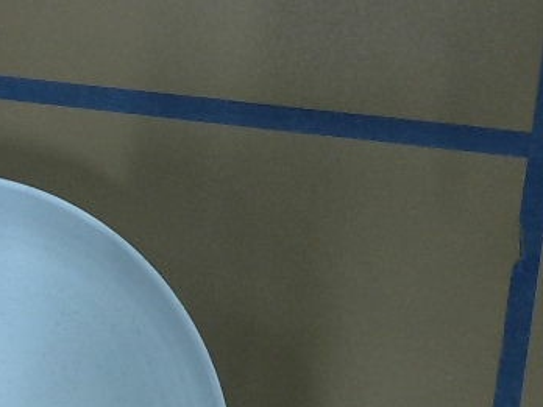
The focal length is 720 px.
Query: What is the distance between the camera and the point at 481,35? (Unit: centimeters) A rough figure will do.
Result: 29 cm
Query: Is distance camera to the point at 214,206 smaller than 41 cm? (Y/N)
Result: Y
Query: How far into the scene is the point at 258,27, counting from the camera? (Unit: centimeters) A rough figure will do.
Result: 29 cm
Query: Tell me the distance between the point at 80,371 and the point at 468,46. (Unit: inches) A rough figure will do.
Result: 8 in
